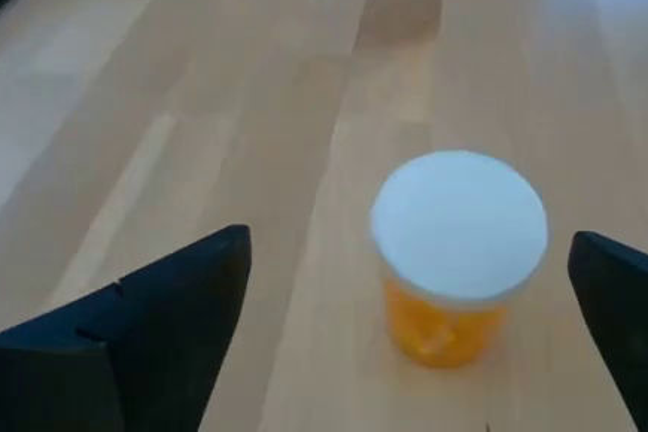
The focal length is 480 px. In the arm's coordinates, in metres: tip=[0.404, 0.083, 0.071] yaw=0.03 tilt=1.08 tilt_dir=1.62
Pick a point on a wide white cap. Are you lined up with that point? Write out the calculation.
Wide white cap: at (458, 213)
Spot straight below the gripper: (411, 279)
Gap right in the image ~ 0.014 m
Gap up in the image ~ 0.018 m
Image right, in the arm's axes = (cos(yaw), sin(yaw)) = (cos(0.03), sin(0.03)) = (1.000, 0.030)
Image up, in the arm's axes = (-sin(yaw), cos(yaw)) = (-0.030, 1.000)
Move = gap right * image right + gap up * image up = 0.014 * (1.000, 0.030) + 0.018 * (-0.030, 1.000) = (0.013, 0.018) m
New position = tip + move = (0.404, 0.083) + (0.013, 0.018) = (0.417, 0.101) m
Length of the move = sqrt(0.013**2 + 0.018**2) = 0.022 m
Lined up (within 0.02 m)? 0.022 >= 0.02, so no
